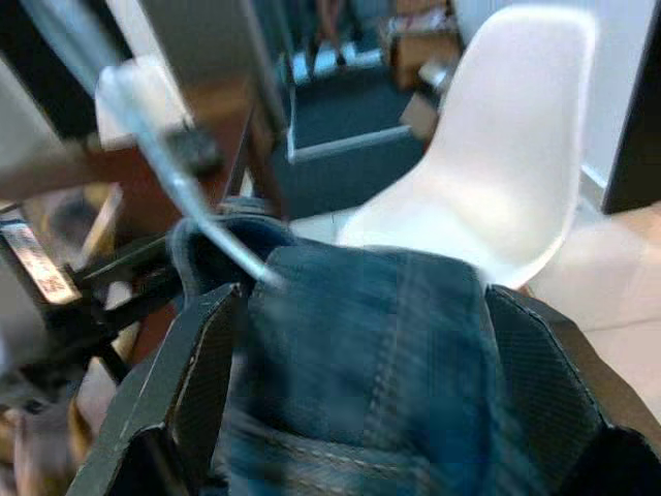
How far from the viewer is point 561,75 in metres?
0.73

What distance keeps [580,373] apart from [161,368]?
76 millimetres

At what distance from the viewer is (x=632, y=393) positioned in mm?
74

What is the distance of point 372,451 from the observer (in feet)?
0.36

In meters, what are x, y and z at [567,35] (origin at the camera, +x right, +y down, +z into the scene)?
(0.406, -0.355, 0.715)

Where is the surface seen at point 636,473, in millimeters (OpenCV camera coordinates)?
(48, 36, 65)

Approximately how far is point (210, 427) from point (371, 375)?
53 millimetres

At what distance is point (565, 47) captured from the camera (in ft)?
2.35

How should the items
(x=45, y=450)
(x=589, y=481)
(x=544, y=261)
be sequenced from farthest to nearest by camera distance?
(x=544, y=261) → (x=45, y=450) → (x=589, y=481)

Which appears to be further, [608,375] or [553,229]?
[553,229]

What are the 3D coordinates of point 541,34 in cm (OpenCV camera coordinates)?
(38.2, -37.6, 75.4)

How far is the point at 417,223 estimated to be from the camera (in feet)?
3.09

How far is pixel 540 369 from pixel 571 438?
0.59 inches

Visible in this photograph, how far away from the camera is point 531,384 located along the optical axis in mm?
83

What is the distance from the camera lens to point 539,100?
0.76 metres

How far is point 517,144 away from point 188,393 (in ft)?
2.84

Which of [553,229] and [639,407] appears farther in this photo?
[553,229]

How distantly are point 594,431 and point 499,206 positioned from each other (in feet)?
2.83

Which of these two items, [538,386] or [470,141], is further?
[470,141]

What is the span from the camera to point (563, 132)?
731 millimetres

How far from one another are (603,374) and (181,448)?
0.249 feet

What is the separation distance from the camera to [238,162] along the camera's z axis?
81.9cm

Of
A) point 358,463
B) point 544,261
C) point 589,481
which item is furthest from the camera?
point 544,261
